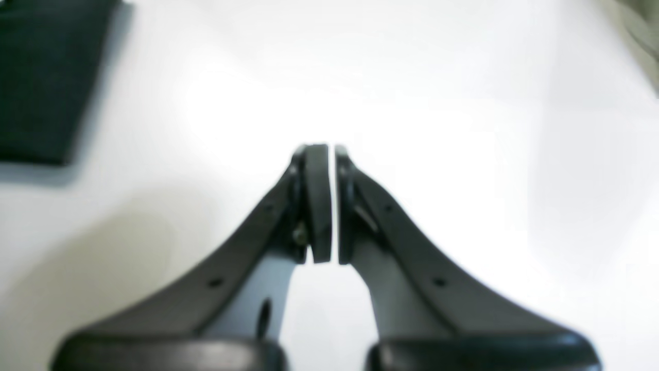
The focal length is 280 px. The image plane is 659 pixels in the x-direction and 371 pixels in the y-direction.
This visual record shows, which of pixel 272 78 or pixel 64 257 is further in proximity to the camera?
pixel 272 78

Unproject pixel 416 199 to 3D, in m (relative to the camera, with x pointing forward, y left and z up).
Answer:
(0.199, -0.061, -0.010)

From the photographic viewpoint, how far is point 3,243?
0.529ft

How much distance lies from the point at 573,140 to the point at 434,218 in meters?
0.152

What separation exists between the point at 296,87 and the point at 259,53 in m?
0.047

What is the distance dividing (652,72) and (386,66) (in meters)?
0.284

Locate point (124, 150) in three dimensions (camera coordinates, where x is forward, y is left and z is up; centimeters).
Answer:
(18.9, 13.8, 2.4)

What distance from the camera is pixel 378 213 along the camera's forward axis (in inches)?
3.14

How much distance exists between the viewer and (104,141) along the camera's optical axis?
19.0 centimetres

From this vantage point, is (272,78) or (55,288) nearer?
(55,288)

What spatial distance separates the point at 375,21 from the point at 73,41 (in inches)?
9.72

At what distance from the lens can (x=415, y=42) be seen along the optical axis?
0.844 ft

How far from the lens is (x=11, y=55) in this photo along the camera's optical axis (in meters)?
0.198

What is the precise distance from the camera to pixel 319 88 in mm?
226

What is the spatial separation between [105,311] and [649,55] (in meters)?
0.525

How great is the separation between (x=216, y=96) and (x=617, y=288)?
1.049ft

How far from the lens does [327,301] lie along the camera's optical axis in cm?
17.0

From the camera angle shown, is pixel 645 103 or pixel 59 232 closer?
pixel 59 232

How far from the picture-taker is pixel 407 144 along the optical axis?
8.47 inches

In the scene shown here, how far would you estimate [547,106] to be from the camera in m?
0.246

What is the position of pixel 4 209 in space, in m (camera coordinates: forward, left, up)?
(0.168, 0.199, -0.014)
